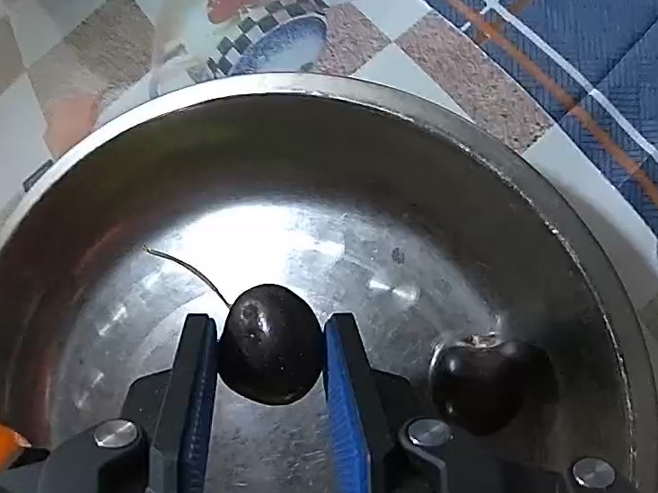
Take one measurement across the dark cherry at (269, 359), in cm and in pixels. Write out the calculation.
Actual size ≈ 2.7 cm
Edges: (256, 402), (291, 290)
Size in pixels = √((291 - 256)² + (402 - 290)²) = 117 px
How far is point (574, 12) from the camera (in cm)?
16.8
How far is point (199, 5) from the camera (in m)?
0.23
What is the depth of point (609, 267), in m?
0.12
